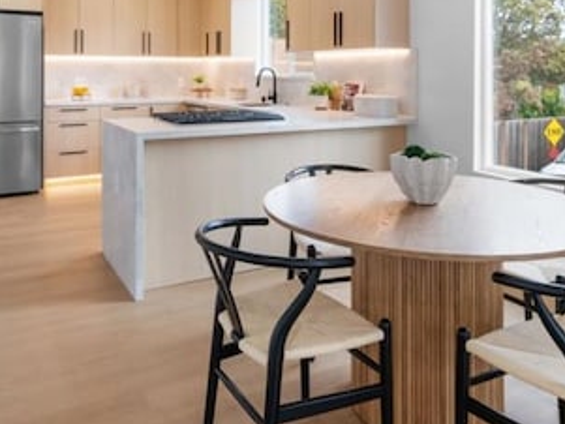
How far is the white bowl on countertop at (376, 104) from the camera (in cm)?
503.9
